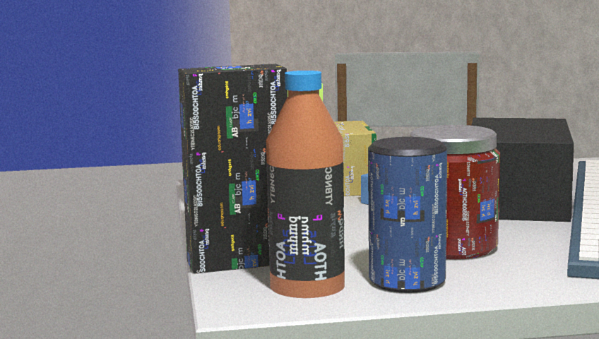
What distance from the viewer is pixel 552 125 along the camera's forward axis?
1.128 metres

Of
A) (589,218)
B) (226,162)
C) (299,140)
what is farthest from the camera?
(589,218)

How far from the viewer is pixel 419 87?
294.8 centimetres

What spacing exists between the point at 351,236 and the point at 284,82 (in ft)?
0.654

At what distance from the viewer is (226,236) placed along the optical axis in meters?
0.902

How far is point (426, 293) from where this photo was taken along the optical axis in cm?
83.8

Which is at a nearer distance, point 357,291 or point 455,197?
point 357,291

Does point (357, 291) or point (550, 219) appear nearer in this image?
point (357, 291)

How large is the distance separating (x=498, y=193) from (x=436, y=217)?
0.129 metres

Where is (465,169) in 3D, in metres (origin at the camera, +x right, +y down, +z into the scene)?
(0.149, 0.000, 0.903)

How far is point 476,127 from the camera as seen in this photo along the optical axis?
959 millimetres

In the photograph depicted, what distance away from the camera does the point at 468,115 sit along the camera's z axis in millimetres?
2937

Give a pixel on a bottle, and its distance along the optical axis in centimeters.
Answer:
[305,194], 81.4 centimeters

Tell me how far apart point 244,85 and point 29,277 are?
2.988 meters

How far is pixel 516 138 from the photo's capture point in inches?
41.67

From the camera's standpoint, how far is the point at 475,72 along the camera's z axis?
9.543 feet

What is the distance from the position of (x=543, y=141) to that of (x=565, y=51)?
3.420 metres

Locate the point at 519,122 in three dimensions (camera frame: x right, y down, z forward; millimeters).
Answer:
(252, -54, 1151)
